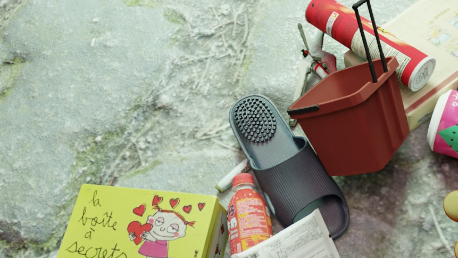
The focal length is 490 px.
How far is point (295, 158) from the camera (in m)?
0.66
